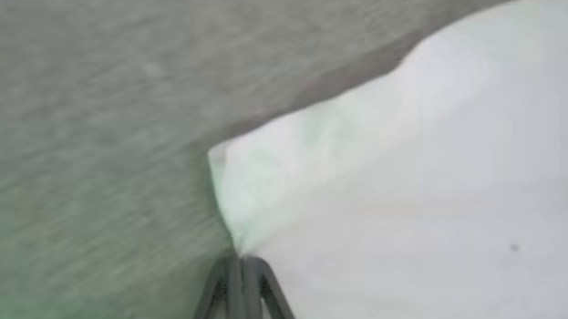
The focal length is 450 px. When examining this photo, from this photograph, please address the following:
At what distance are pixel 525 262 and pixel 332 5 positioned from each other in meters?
0.084

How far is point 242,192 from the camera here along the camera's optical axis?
94mm

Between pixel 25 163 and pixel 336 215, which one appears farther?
pixel 336 215

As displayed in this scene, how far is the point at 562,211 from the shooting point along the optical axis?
4.94 inches

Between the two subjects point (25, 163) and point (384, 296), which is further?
point (384, 296)

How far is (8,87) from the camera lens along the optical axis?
0.269ft

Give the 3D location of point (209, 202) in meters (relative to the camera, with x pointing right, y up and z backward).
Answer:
(-0.016, -0.009, -0.092)

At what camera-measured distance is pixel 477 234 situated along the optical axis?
11.8 cm

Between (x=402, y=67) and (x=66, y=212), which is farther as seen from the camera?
(x=402, y=67)

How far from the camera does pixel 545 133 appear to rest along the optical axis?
0.405 ft

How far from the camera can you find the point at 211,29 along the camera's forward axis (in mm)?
94

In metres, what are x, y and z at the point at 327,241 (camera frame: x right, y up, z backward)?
(0.010, -0.019, -0.102)

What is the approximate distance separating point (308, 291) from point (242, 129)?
0.128 ft

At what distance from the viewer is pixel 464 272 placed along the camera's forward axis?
11.6 cm

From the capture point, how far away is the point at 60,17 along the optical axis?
86 millimetres

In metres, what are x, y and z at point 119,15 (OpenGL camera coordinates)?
(-0.032, 0.028, -0.089)

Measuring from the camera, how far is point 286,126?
0.097 metres

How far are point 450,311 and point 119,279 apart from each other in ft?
0.269

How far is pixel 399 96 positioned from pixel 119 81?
0.062 meters

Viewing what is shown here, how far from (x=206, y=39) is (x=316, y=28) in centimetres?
2.4
